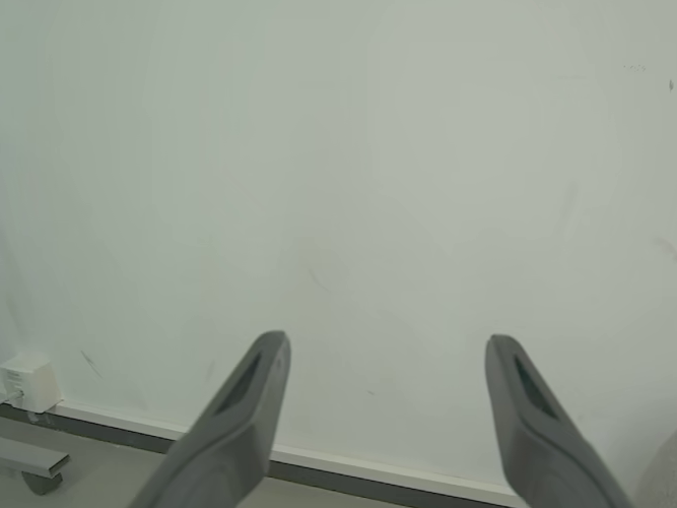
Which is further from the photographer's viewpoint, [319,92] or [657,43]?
[319,92]

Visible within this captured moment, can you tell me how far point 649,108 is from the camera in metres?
0.47

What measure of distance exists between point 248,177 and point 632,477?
0.64m

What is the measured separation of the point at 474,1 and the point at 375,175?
0.21 metres

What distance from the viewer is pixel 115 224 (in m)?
0.80

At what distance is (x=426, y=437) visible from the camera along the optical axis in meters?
0.68

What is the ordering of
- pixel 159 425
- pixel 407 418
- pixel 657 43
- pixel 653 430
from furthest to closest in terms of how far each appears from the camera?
pixel 159 425 → pixel 407 418 → pixel 653 430 → pixel 657 43

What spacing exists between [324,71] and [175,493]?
583mm

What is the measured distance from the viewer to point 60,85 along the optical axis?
76.4cm

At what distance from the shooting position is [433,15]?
1.758 feet

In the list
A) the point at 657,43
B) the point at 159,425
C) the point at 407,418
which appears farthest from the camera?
the point at 159,425

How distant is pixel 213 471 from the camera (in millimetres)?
76

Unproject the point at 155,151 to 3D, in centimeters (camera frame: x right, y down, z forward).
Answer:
(-25.0, -13.7, 72.9)

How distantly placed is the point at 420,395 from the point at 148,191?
19.12 inches

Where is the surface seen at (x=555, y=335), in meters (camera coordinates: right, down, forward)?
(0.262, 0.098, 0.568)

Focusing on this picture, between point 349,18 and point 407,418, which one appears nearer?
point 349,18

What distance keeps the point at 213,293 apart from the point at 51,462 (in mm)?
391

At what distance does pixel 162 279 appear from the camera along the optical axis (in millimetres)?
792

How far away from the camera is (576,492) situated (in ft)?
0.21

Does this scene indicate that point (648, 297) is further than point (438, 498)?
No

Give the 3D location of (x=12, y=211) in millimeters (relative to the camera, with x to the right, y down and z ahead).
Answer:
(-538, -66, 881)

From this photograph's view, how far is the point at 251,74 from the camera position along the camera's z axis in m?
0.64

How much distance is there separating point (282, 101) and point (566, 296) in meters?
0.41
